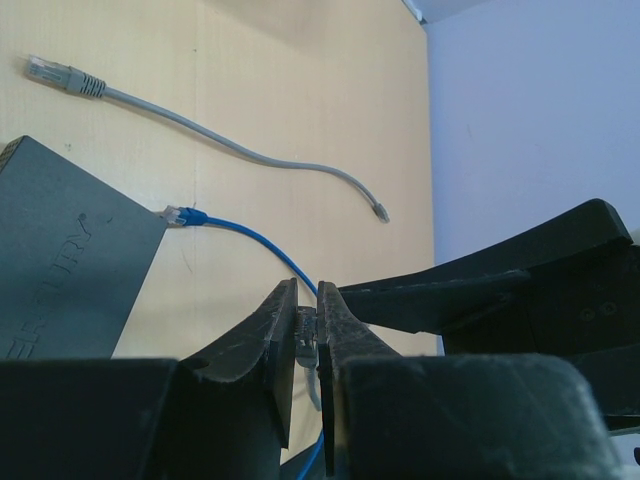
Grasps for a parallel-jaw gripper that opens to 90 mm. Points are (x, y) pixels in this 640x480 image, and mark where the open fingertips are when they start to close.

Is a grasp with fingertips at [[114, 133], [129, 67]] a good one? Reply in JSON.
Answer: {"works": true}

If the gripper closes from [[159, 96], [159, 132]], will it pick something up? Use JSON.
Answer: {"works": true}

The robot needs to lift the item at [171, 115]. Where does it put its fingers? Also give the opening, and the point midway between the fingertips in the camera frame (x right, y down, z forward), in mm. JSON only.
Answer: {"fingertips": [[165, 132], [166, 100]], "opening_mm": 26, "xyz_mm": [-124, -102, 308]}

